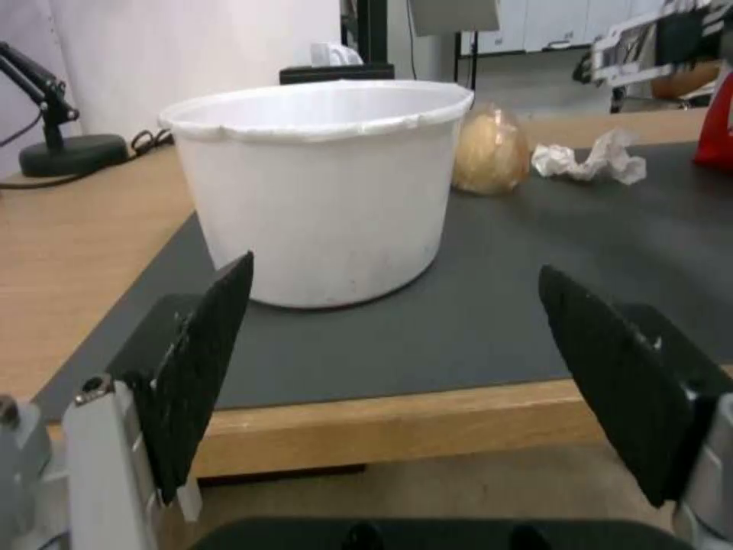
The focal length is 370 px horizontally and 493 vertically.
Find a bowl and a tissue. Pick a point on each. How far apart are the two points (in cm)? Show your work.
Bowl: at (321, 190), depth ≈ 19.7 cm
Tissue: at (592, 160), depth ≈ 40.8 cm
Offset in the image plane ≈ 28.1 cm
Depth offset = 40.8 − 19.7 = 21.1 cm
Distance = √(offset in the image plane² + depth offset²) = √(28.1² + 21.1²) = 35.1 cm
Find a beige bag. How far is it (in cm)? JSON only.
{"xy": [491, 148], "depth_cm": 38.0}
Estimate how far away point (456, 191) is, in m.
0.403
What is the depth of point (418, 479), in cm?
108.9
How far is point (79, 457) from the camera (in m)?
0.062
